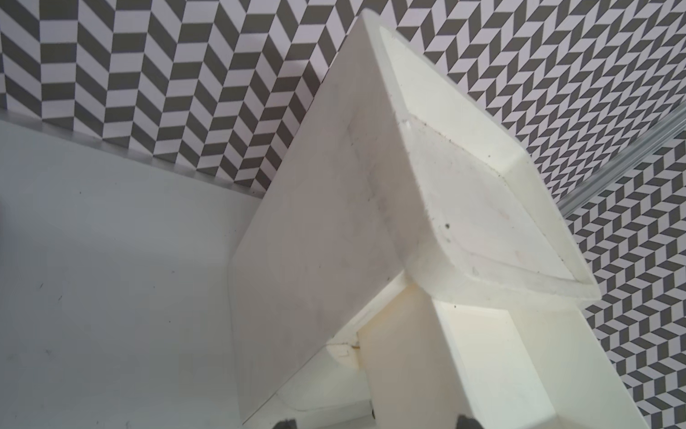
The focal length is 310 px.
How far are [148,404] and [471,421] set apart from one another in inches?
10.57

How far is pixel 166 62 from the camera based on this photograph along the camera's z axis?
0.364 m

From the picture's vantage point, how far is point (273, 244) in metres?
0.270

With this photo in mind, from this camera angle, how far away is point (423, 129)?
0.284m

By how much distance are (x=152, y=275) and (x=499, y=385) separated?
34.3 centimetres

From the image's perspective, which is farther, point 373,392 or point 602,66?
point 602,66

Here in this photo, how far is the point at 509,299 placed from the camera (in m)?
0.170

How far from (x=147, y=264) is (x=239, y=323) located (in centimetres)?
11.0

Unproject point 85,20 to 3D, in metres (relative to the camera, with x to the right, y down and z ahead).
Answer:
(-0.242, -0.168, 0.327)

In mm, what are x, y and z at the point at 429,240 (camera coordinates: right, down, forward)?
(40, 12, 136)

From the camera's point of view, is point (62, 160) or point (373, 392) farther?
point (62, 160)

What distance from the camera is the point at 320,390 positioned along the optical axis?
0.206 metres

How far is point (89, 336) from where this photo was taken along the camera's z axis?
0.832ft

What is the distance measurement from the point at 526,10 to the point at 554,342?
0.387m

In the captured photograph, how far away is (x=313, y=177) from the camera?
23.0 centimetres

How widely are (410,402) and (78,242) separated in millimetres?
325

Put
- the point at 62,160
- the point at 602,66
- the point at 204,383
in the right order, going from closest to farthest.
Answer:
the point at 204,383 < the point at 62,160 < the point at 602,66

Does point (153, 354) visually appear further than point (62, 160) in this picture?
No

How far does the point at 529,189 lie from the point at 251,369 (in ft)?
1.163

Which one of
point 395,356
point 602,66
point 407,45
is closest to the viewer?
point 395,356

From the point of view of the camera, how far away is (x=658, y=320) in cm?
58.1

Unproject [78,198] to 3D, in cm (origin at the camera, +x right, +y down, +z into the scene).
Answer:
(-26.3, -1.2, 32.5)

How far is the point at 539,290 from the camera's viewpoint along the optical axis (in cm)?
18.1
